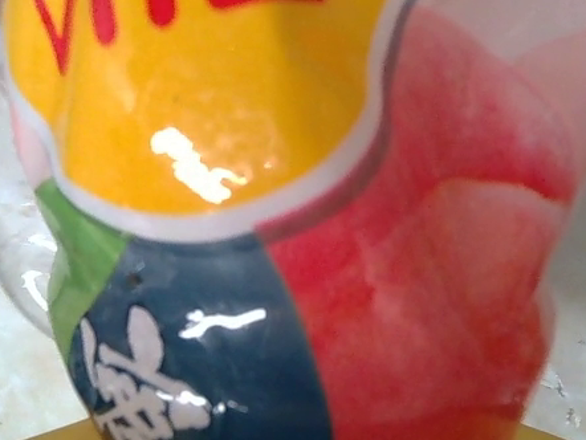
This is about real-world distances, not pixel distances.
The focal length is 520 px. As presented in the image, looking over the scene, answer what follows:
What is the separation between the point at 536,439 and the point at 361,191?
5.0 cm

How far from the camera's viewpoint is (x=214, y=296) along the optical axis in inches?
1.91

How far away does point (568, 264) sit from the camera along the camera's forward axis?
0.15 metres

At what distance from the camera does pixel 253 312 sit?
48mm

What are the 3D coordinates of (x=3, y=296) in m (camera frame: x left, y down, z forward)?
(0.121, 0.032, 0.214)

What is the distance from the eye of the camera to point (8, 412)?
0.719 feet

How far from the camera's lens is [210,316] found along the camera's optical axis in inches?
1.91

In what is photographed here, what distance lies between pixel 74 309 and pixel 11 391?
0.655ft

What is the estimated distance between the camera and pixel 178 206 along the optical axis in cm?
4.8

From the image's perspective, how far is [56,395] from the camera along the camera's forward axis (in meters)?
0.21

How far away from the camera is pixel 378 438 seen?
0.05 metres

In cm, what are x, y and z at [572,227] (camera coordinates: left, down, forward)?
(-7.9, 0.2, 14.7)

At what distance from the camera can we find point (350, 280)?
0.160ft

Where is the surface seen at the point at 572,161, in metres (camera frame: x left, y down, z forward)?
(-0.076, -0.016, 0.143)
